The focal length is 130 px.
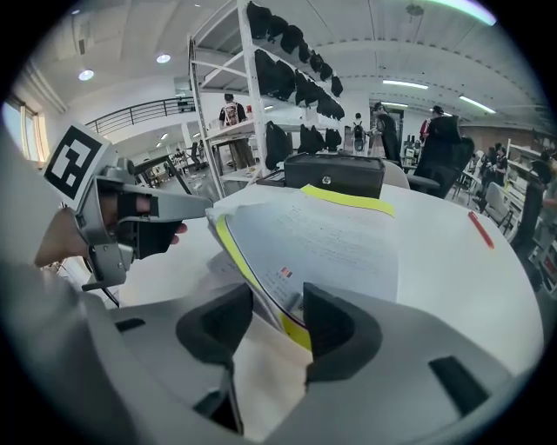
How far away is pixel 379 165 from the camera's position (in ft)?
0.78

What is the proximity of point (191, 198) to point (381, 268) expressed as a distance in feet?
0.71

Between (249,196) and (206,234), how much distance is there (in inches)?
6.37

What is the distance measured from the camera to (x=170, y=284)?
0.14 m

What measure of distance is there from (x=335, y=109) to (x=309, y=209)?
1826mm

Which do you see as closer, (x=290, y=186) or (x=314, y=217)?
(x=314, y=217)

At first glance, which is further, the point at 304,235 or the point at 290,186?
the point at 290,186

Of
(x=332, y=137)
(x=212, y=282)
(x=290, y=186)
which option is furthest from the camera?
(x=332, y=137)

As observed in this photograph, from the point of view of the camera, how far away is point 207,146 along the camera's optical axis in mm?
879

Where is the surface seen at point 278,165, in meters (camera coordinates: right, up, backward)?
(0.005, 0.312, -0.724)

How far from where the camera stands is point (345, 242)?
0.15 metres

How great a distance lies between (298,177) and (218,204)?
0.735 ft

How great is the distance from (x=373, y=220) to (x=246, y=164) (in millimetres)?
2530

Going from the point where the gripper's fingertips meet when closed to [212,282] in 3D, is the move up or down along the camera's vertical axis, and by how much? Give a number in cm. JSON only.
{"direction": "down", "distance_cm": 2.5}

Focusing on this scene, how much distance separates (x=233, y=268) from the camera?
0.520 feet

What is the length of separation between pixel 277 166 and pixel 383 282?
0.74 metres

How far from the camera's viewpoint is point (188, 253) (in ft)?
0.61

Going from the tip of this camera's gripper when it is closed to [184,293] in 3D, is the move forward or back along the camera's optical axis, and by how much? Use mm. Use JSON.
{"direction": "forward", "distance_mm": 24}

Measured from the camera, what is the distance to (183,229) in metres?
0.15

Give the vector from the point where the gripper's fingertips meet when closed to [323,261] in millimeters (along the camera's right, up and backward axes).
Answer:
(56, 8, -29)

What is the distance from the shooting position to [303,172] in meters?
0.31

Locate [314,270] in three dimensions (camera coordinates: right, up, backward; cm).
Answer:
(3.7, -5.3, -12.7)

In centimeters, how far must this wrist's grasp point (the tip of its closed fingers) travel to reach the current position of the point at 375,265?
11.2

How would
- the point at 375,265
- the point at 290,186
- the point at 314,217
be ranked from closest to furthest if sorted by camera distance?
the point at 375,265, the point at 314,217, the point at 290,186

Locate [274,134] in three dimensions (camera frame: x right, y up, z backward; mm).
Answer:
(-17, 437, -603)

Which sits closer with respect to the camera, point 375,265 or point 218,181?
point 375,265

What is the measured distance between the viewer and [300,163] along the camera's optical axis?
1.003ft
